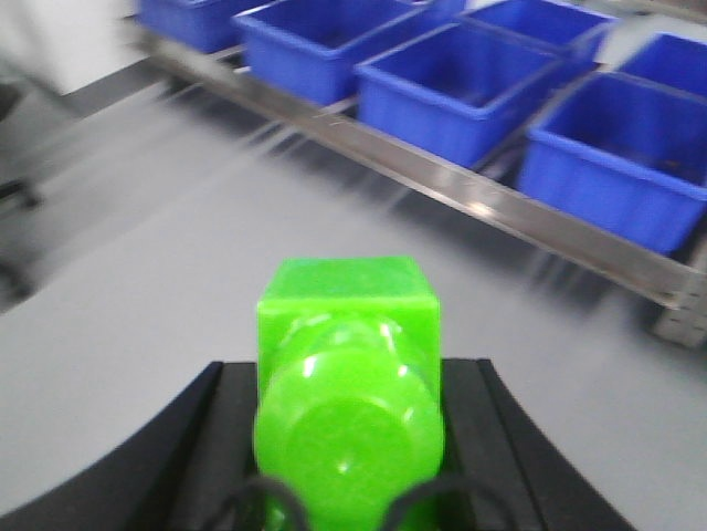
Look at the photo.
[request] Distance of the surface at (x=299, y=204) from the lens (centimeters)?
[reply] 176 centimetres.
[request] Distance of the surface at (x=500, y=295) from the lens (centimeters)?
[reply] 148 centimetres.
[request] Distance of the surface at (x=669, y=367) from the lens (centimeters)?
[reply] 132 centimetres.
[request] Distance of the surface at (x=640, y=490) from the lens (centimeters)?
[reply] 113 centimetres.
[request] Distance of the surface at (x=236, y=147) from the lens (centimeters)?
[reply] 198 centimetres.
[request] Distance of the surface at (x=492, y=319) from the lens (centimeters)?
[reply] 143 centimetres.
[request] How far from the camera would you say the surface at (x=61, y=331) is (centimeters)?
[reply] 145 centimetres.
